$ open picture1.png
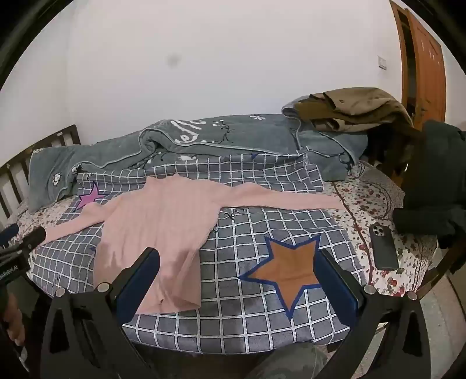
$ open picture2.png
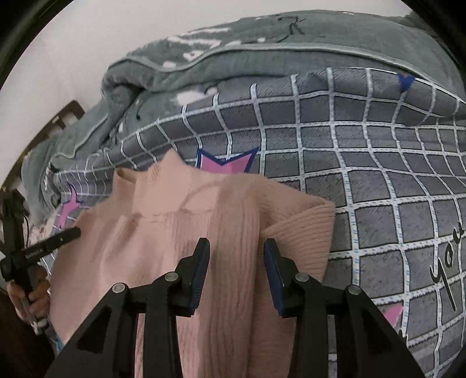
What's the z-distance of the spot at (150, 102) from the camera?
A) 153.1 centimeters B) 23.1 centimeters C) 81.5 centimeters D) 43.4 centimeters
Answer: B
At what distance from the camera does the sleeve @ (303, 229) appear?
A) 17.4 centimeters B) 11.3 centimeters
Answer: B
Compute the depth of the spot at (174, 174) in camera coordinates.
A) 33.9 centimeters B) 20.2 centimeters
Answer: B
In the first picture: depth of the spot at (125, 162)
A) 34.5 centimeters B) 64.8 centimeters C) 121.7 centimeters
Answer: B
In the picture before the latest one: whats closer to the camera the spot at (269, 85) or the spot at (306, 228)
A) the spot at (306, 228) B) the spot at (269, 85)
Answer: A
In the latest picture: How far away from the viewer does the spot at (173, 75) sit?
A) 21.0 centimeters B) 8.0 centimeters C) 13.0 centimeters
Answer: A
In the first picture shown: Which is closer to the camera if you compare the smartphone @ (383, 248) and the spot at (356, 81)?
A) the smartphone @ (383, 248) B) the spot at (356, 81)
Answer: A
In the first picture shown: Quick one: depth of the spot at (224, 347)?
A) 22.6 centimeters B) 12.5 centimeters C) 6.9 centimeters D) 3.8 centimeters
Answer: A
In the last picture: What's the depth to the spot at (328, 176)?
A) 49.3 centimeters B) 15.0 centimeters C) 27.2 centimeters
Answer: B
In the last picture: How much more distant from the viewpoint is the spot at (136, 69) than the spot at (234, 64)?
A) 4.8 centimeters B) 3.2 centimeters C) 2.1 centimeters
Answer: B
